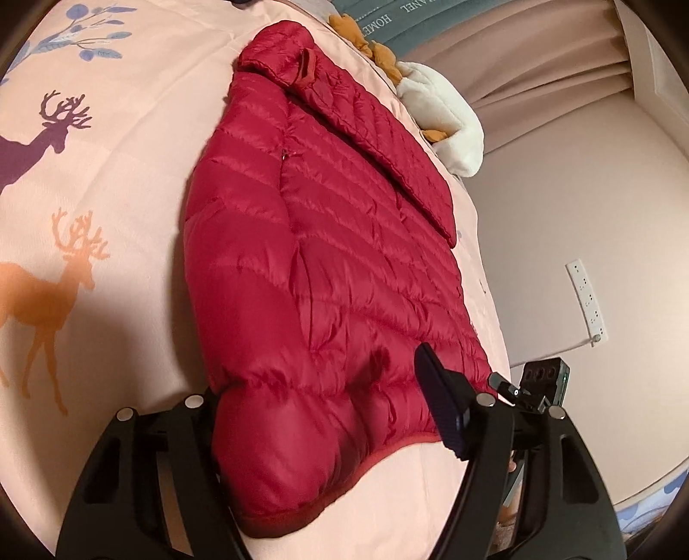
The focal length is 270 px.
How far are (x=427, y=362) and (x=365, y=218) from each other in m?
0.120

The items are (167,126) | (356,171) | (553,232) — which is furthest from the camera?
(553,232)

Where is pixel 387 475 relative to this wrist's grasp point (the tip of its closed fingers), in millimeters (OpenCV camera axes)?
(30, 93, 6)

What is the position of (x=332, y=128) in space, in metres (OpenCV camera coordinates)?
(-0.009, -0.150, 0.231)

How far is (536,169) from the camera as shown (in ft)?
3.741

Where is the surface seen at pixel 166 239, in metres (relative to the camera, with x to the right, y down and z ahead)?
(-0.074, -0.017, 0.093)

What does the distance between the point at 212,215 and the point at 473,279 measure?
2.181 ft

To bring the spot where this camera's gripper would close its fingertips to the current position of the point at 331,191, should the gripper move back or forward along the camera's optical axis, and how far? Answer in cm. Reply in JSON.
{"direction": "forward", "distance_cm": 4.3}

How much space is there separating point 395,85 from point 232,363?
872 millimetres

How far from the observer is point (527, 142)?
1.208 metres

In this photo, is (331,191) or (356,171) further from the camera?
(356,171)

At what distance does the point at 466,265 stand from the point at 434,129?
48.0 cm

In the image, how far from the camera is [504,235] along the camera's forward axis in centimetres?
120.2

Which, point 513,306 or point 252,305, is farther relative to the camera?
point 513,306

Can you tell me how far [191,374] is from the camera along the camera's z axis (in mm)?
83

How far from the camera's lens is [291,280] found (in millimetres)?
102

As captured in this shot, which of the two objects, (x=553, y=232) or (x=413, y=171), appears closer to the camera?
(x=413, y=171)

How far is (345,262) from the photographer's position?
13.4 centimetres

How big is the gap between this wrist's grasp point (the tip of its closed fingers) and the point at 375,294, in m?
0.035

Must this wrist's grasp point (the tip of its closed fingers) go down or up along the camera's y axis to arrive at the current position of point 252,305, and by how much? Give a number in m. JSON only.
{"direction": "up", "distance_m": 0.027}

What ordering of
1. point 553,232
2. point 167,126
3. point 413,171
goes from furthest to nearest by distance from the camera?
point 553,232
point 413,171
point 167,126

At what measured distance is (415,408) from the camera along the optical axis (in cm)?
13.5

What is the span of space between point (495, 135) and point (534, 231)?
0.686 m

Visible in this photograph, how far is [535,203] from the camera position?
1113 millimetres

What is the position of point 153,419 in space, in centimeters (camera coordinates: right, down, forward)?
(-6.0, 4.4, 6.0)

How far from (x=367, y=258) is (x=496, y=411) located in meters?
0.114

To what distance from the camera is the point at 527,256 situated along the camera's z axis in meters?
1.081
